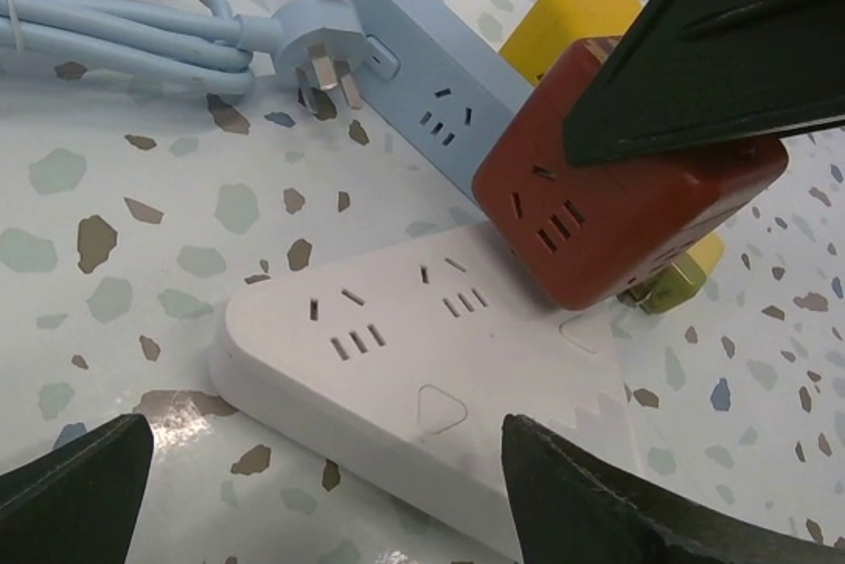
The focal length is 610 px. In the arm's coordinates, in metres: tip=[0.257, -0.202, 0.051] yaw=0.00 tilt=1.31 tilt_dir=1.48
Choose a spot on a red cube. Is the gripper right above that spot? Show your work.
Red cube: at (612, 191)
Where the gripper would land: (280, 466)
Offset right in the picture ≈ 0.062 m
Offset up in the picture ≈ 0.057 m
Picture right, in the arm's axes = (cos(yaw), sin(yaw)) = (cos(0.00), sin(0.00)) = (1.000, 0.000)
Picture up, in the arm's axes = (-sin(yaw), cos(yaw)) = (0.000, 1.000)
Move = offset right · picture right + offset up · picture up = 0.062 · (1.000, 0.000) + 0.057 · (0.000, 1.000) = (0.062, 0.057) m
Target = tip + move = (0.257, -0.202) + (0.062, 0.057) = (0.319, -0.145) m
Distance to move = √(0.062² + 0.057²) = 0.084 m
Lined up (within 0.02 m)? 0.084 ≥ 0.02, so no
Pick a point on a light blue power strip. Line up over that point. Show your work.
Light blue power strip: at (418, 83)
Where the gripper would land: (280, 466)
Offset right in the picture ≈ 0.038 m
Offset up in the picture ≈ 0.145 m
Picture right, in the arm's axes = (cos(yaw), sin(yaw)) = (cos(0.00), sin(0.00)) = (1.000, 0.000)
Picture up, in the arm's axes = (-sin(yaw), cos(yaw)) = (0.000, 1.000)
Move = offset right · picture right + offset up · picture up = 0.038 · (1.000, 0.000) + 0.145 · (0.000, 1.000) = (0.038, 0.145) m
Target = tip + move = (0.257, -0.202) + (0.038, 0.145) = (0.295, -0.057) m
Distance to move = √(0.038² + 0.145²) = 0.150 m
Already lined up (within 0.02 m)? 0.150 ≥ 0.02, so no
